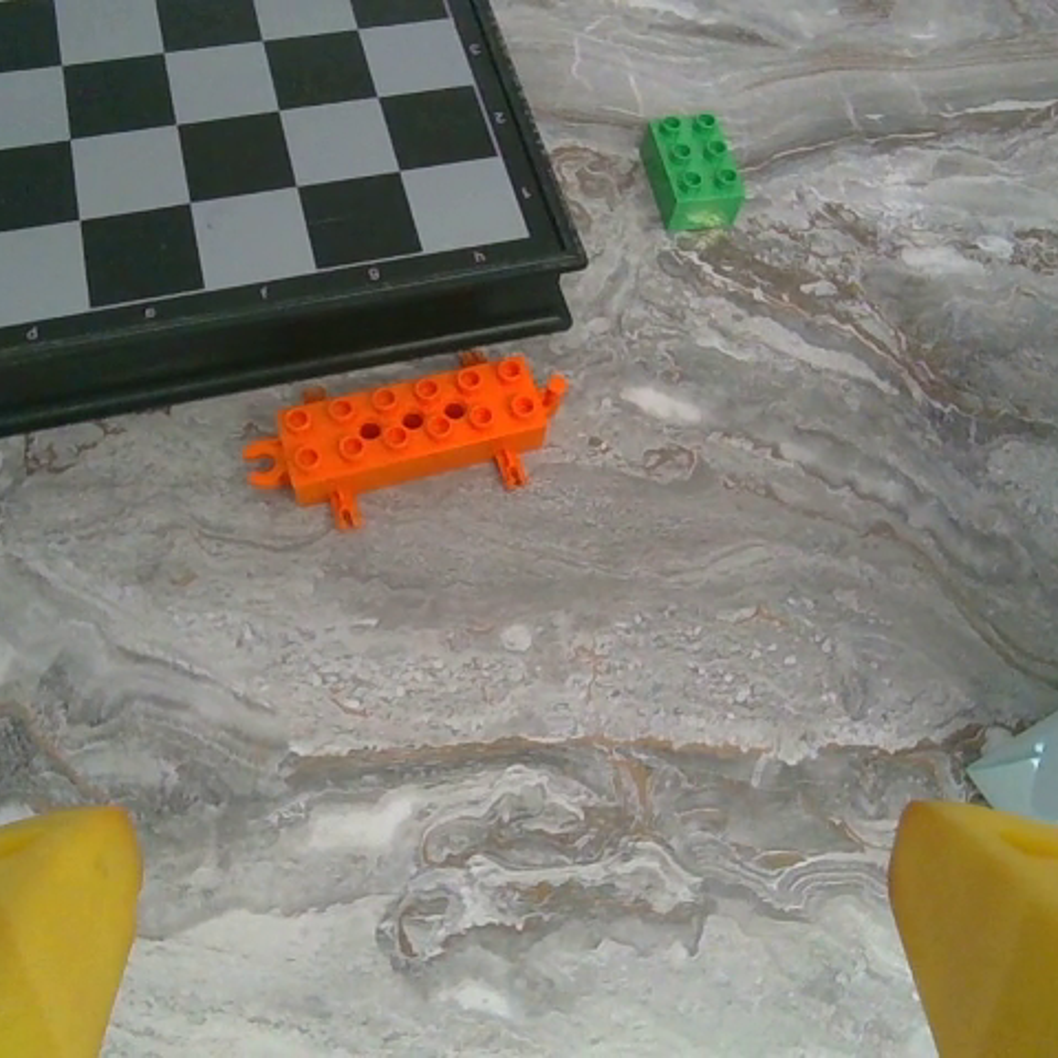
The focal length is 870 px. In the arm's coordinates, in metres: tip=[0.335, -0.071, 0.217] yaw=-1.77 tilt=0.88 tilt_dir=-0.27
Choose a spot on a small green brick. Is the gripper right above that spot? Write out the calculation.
Small green brick: pixel (697, 186)
Going straight down, the gripper lands at: (462, 904)
Gap right in the image ~ 0.094 m
Gap up in the image ~ 0.280 m
Image right, in the arm's axes = (cos(yaw), sin(yaw)) = (cos(-1.77), sin(-1.77)) = (-0.198, -0.980)
Image up, in the arm's axes = (-sin(yaw), cos(yaw)) = (0.980, -0.198)
Move = gap right * image right + gap up * image up = 0.094 * (-0.198, -0.980) + 0.280 * (0.980, -0.198) = (0.256, -0.148) m
New position = tip + move = (0.335, -0.071) + (0.256, -0.148) = (0.591, -0.219) m
Distance to move = sqrt(0.256**2 + (-0.148)**2) = 0.296 m
Lined up (within 0.02 m)? 0.296 >= 0.02, so no
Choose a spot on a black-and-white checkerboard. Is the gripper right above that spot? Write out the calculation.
Black-and-white checkerboard: pixel (12, 166)
Going straight down, the gripper lands at: (462, 904)
Gap right in the image ~ -0.175 m
Gap up in the image ~ 0.252 m
Image right, in the arm's axes = (cos(yaw), sin(yaw)) = (cos(-1.77), sin(-1.77)) = (-0.198, -0.980)
Image up, in the arm's axes = (-sin(yaw), cos(yaw)) = (0.980, -0.198)
Move = gap right * image right + gap up * image up = -0.175 * (-0.198, -0.980) + 0.252 * (0.980, -0.198) = (0.282, 0.122) m
New position = tip + move = (0.335, -0.071) + (0.282, 0.122) = (0.617, 0.051) m
Distance to move = sqrt(0.282**2 + 0.122**2) = 0.307 m
Lined up (within 0.02 m)? 0.307 >= 0.02, so no
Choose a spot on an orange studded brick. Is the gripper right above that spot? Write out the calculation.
Orange studded brick: pixel (349, 446)
Going straight down, the gripper lands at: (462, 904)
Gap right in the image ~ -0.044 m
Gap up in the image ~ 0.152 m
Image right, in the arm's axes = (cos(yaw), sin(yaw)) = (cos(-1.77), sin(-1.77)) = (-0.198, -0.980)
Image up, in the arm's axes = (-sin(yaw), cos(yaw)) = (0.980, -0.198)
Move = gap right * image right + gap up * image up = -0.044 * (-0.198, -0.980) + 0.152 * (0.980, -0.198) = (0.158, 0.013) m
New position = tip + move = (0.335, -0.071) + (0.158, 0.013) = (0.493, -0.058) m
Distance to move = sqrt(0.158**2 + 0.013**2) = 0.159 m
Lined up (within 0.02 m)? 0.159 >= 0.02, so no
